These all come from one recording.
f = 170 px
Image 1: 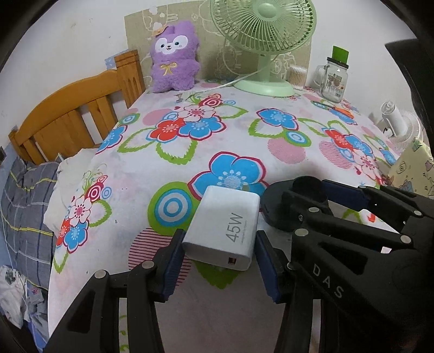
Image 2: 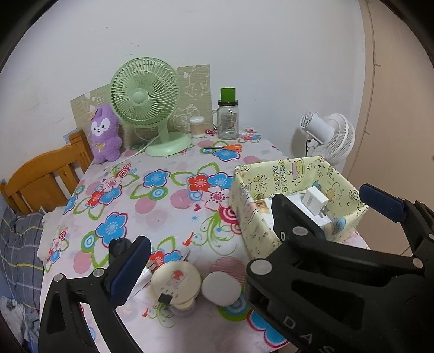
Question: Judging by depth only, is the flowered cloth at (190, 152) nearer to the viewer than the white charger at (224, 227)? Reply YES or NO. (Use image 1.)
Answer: NO.

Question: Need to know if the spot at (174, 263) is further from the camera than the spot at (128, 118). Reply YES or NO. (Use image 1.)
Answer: NO.

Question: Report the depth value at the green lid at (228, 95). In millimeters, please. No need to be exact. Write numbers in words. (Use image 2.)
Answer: Four hundred ninety-one millimetres.

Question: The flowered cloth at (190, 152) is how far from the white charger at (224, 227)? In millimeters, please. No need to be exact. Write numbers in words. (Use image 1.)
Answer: One hundred thirty millimetres.

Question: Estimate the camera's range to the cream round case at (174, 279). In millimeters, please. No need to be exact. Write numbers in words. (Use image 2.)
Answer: Two hundred seven millimetres.

